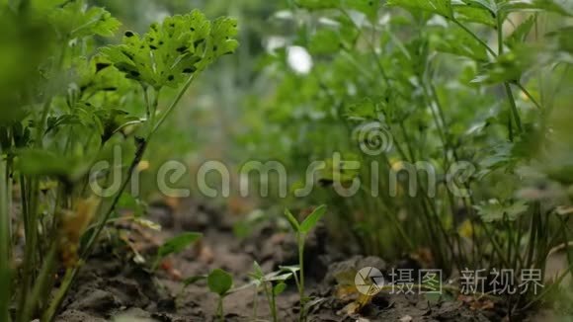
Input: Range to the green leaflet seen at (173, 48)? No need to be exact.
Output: 14 inches.
